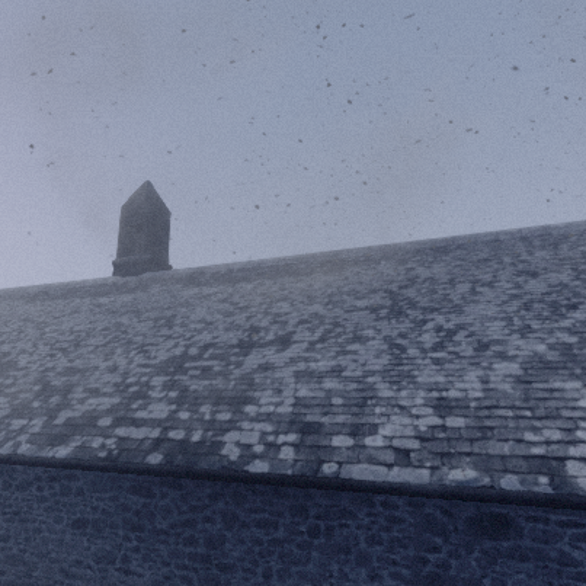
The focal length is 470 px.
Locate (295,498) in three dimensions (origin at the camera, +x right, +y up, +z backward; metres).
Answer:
(0.02, -3.28, -7.24)

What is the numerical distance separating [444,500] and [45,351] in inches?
455

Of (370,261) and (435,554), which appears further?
(370,261)

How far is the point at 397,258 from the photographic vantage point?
14.1 meters

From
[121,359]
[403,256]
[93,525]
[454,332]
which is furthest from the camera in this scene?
[403,256]

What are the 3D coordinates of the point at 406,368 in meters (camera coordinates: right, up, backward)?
(2.11, -1.48, -9.09)

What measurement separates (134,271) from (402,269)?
387 inches

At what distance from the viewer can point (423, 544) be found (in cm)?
661

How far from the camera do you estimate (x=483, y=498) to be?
643cm

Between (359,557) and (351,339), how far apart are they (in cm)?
462

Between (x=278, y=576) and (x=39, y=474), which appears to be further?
(x=39, y=474)

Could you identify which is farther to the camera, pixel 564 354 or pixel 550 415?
pixel 564 354

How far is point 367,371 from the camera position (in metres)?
9.23

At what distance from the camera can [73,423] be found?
9.43 metres

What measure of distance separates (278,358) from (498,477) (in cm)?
495

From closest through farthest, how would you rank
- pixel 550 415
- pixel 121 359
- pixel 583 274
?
1. pixel 550 415
2. pixel 583 274
3. pixel 121 359

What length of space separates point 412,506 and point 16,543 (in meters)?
7.64

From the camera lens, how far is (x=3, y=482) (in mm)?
8915

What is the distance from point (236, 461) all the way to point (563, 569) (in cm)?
469

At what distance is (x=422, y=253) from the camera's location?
14021 mm

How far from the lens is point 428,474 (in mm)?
6803

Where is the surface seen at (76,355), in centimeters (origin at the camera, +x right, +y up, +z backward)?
(-617, -180, -1251)

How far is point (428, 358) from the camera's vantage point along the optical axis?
9246 mm
